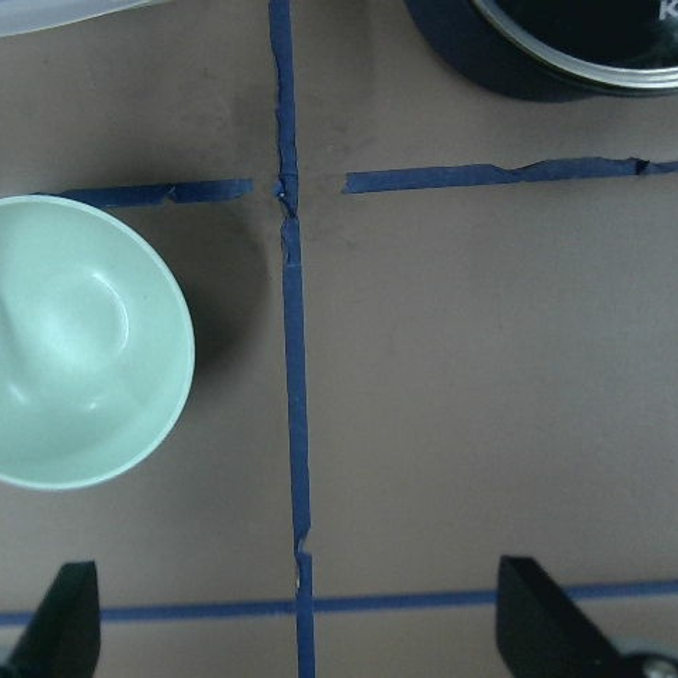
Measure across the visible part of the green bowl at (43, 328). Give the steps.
Actual size ≈ 13.5 cm
Opposite edges: (43, 197), (43, 488)
Size in the image = 488 − 197 = 291 px
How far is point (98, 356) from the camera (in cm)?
34.1
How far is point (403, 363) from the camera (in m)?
0.344
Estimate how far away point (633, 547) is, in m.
0.367
